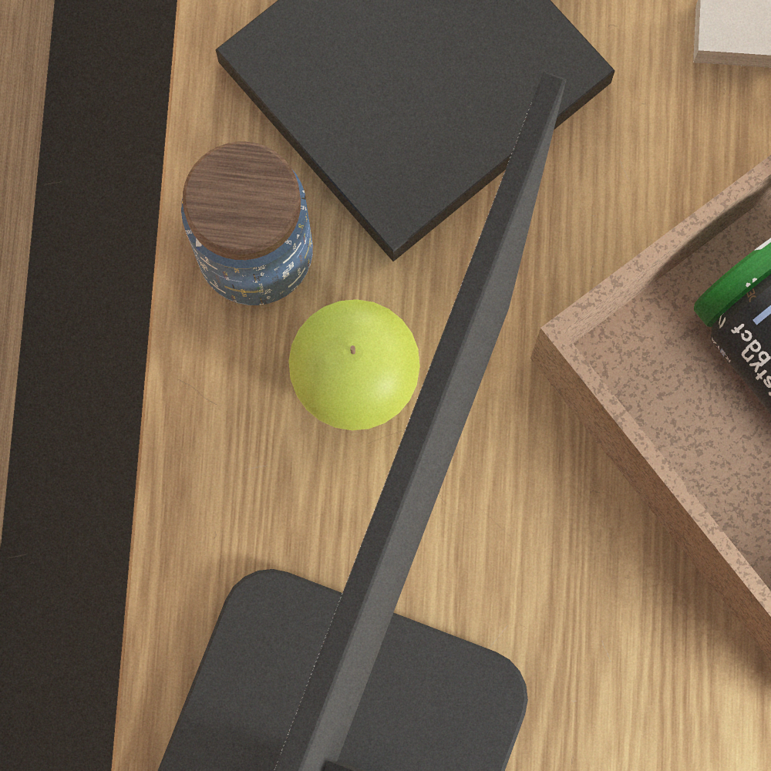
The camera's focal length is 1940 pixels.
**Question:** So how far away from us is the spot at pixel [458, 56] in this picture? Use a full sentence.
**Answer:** The camera's distance to the spot at pixel [458, 56] comes out to 42.4 inches.

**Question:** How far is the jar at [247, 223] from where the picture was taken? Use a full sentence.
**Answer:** In camera coordinates, the jar at [247, 223] has a depth of 38.2 inches.

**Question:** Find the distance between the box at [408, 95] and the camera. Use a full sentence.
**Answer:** From where the picture was taken, the box at [408, 95] is about 42.2 inches away.

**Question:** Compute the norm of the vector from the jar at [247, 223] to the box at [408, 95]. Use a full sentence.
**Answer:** The straight-line distance between the jar at [247, 223] and the box at [408, 95] is 6.0 inches.

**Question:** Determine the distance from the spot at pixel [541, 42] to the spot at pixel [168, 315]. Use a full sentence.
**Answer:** The real-world distance between the spot at pixel [541, 42] and the spot at pixel [168, 315] is approximately 10.1 inches.

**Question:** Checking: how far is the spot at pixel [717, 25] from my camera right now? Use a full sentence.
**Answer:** The spot at pixel [717, 25] has a depth from the camera of 42.6 inches.

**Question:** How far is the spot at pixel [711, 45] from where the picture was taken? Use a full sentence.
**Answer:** The spot at pixel [711, 45] has a depth from the camera of 42.5 inches.

